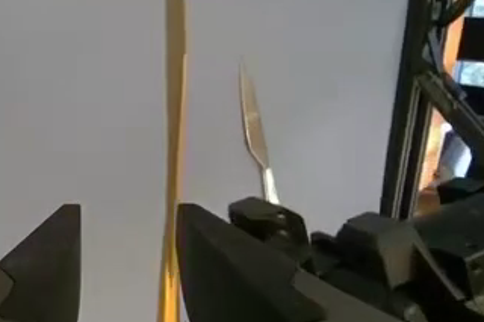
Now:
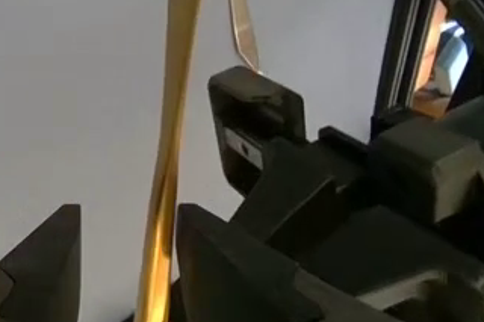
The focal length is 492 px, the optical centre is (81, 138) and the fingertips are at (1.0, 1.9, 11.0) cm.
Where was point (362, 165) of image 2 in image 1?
[337, 255]
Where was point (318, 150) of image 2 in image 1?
[311, 250]
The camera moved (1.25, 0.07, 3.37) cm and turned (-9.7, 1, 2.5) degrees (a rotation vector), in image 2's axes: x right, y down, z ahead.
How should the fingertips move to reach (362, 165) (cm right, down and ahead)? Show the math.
Match in image 1: (337, 255)
Lens distortion: too large to triangulate
Estimated depth ≈ 13.6 cm
Right of the camera = (x − centre x) × depth / focal length = (362 − 81) × 13.6 / 492 = 7.8 cm
Down from the camera = (y − centre y) × depth / focal length = (165 − 138) × 13.6 / 492 = 0.7 cm
Offset = (right, down, depth) − fingertips = (7.8, 0.7, 13.6) − (1.0, 1.9, 11.0) = (6.8, -1.2, 2.6) cm
Would the fingertips close on that exact spot? no
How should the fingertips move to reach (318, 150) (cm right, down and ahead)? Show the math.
Match in image 1: (311, 250)
Lens distortion: too large to triangulate
Estimated depth ≈ 14.5 cm
Right of the camera = (x − centre x) × depth / focal length = (318 − 81) × 14.5 / 492 = 7.0 cm
Down from the camera = (y − centre y) × depth / focal length = (150 − 138) × 14.5 / 492 = 0.4 cm
Offset = (right, down, depth) − fingertips = (7.0, 0.4, 14.5) − (1.0, 1.9, 11.0) = (6.0, -1.5, 3.5) cm
Would the fingertips close on that exact spot? no
